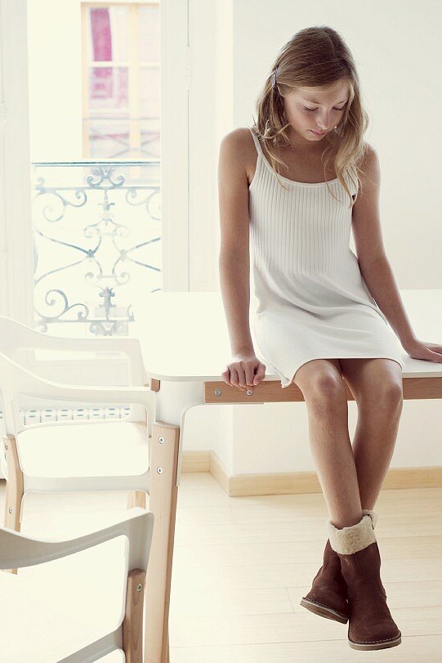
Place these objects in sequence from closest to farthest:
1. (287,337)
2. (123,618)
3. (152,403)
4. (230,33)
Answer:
(123,618)
(287,337)
(152,403)
(230,33)

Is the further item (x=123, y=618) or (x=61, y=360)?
(x=61, y=360)

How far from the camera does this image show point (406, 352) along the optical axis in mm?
1922

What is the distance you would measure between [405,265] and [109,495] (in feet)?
4.27

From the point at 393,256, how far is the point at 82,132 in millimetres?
1185

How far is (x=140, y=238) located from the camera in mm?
3360

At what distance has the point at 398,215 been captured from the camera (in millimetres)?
3106

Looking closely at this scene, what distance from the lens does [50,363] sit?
336 cm

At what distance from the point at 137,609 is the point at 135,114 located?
2.27 meters

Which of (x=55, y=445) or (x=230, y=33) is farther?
(x=230, y=33)

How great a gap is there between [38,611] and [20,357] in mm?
1897

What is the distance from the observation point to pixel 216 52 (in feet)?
10.5

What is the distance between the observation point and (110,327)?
339cm

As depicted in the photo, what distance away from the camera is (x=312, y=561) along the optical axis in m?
2.69

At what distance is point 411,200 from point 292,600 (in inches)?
55.1

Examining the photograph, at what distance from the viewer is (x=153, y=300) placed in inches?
98.4

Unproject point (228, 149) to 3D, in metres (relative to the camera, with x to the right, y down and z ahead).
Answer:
(0.02, -0.40, 2.01)

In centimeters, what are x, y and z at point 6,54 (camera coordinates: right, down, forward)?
(-74, -96, 317)

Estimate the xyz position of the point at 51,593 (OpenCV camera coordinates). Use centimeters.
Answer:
(-28, 43, 154)

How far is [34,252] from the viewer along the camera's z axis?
3312 millimetres

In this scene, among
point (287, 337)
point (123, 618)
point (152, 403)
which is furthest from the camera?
point (152, 403)

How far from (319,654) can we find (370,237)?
99 cm

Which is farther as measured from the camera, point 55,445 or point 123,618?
point 55,445
